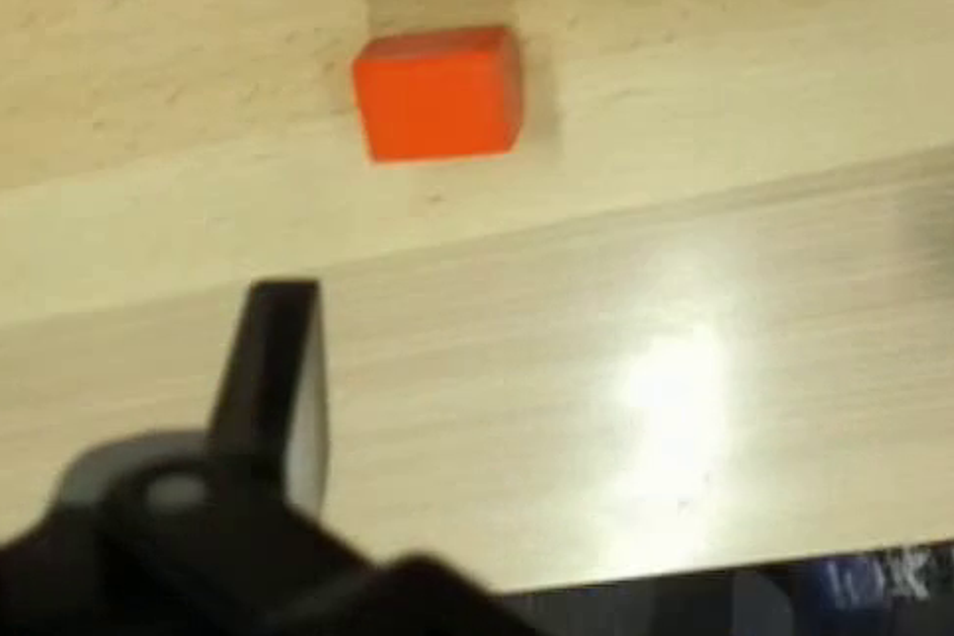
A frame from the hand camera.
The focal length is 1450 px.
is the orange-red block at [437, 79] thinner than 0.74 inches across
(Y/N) N
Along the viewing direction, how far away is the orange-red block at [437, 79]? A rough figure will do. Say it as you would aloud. fourteen inches
